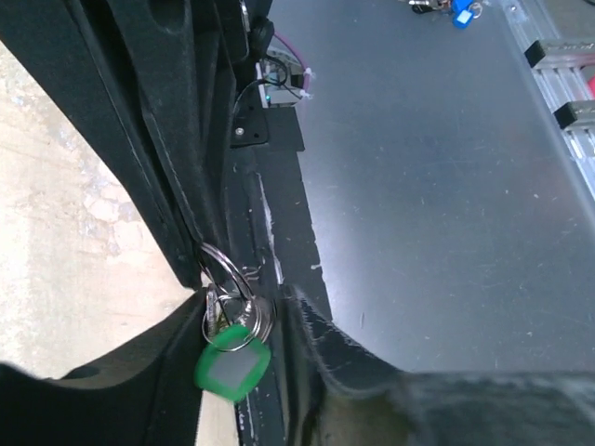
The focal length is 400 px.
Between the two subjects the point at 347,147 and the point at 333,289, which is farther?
the point at 347,147

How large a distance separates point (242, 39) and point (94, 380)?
123mm

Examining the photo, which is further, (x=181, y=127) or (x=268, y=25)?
(x=268, y=25)

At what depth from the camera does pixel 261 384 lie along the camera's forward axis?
0.394 metres

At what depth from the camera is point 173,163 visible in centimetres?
10.1

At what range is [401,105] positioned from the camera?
55.6 cm

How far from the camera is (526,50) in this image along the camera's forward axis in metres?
0.641

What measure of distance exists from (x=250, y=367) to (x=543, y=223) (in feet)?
1.727

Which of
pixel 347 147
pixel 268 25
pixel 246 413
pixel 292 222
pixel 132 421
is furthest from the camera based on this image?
pixel 347 147

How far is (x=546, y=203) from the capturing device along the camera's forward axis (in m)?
0.547

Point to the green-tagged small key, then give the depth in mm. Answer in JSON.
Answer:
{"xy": [231, 370], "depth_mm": 122}

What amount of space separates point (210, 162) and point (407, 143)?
0.453 meters

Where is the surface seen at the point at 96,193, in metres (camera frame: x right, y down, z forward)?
(-0.224, -0.033, 0.429)

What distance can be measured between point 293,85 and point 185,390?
19.44 inches

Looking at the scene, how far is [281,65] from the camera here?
0.532 m

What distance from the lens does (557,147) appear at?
0.589 m

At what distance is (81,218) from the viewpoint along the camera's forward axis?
0.416 metres

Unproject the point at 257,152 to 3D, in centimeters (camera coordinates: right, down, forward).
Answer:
(-4.8, -8.5, 48.3)
